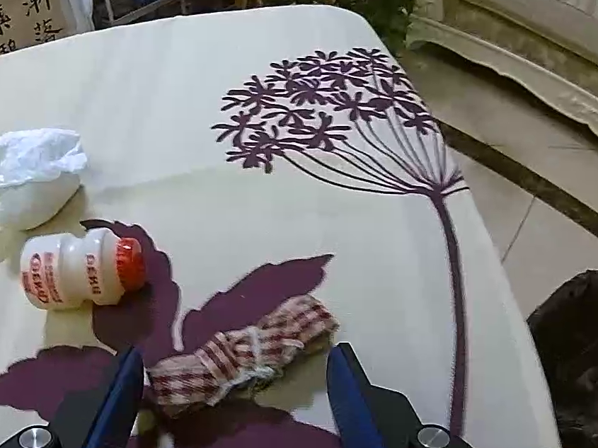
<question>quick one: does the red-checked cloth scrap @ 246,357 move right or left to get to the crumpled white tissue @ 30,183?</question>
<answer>left</answer>
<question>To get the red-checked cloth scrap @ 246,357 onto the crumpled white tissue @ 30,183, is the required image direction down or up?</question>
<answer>up</answer>
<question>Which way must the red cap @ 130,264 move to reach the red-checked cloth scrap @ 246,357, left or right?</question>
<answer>right</answer>
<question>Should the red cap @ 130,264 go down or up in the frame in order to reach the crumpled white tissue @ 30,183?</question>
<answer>up</answer>
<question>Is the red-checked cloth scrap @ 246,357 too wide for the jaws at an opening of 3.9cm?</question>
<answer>no</answer>
